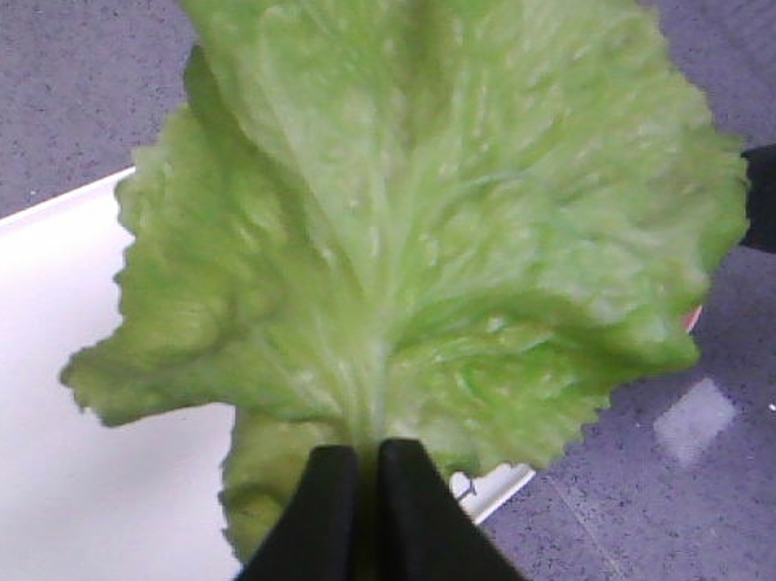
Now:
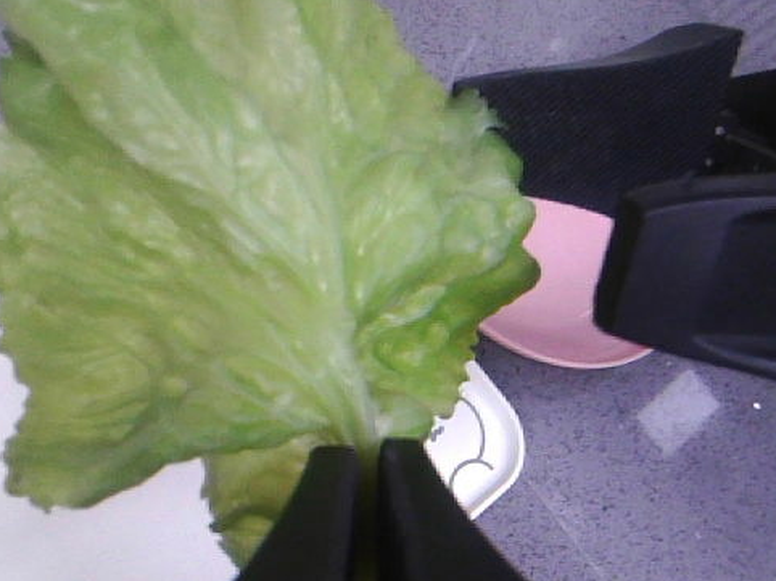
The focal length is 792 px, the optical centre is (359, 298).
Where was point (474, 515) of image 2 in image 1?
[489, 510]
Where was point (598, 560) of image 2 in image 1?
[614, 554]
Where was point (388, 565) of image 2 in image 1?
on the gripper
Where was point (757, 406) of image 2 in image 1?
[773, 407]
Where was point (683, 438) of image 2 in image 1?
[699, 437]
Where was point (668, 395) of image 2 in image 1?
[685, 395]
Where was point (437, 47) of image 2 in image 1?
hidden
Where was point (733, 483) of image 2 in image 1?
[748, 482]
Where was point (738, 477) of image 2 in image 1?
[753, 476]
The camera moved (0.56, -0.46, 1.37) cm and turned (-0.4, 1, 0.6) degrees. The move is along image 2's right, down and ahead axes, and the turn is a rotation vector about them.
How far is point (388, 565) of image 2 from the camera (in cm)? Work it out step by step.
Match in image 1: it moves with the camera, so can't triangulate
Estimated depth ≈ 9.9 cm
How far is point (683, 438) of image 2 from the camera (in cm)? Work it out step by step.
Match in image 1: (699, 437)
Lens distortion: small
Without the rotation = (699, 437) rotated by (0.4, -1, -0.6) degrees = (684, 427)
Parallax in y = 427 - 438 = -11 px
Pixels from centre = 427 - 298 = 129 px
Depth = (focal length × move down - pixels from centre × move ahead) / parallax = (792 × (-0.46) - 129 × 1.37) / (-11) = (-364.32 - 176.73) / (-11) = -541.05 / (-11) = 49.2 cm
